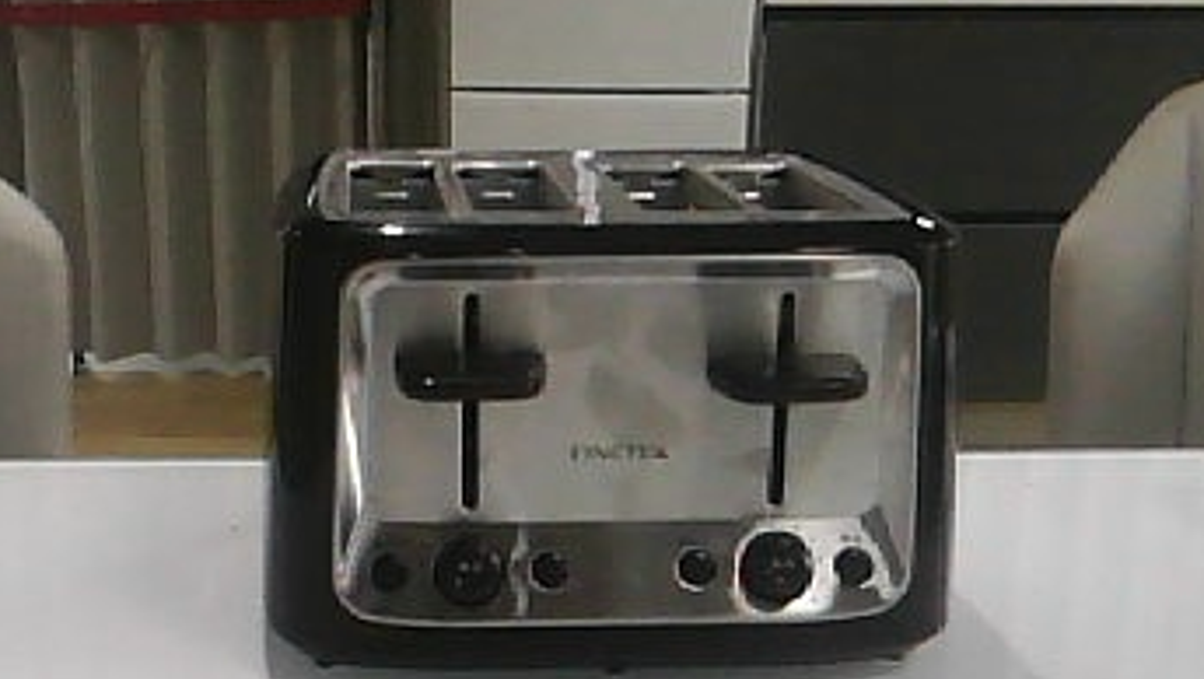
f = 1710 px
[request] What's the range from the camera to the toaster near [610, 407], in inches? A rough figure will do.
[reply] roughly 25 in
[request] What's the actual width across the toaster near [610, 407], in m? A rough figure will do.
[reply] roughly 0.25 m
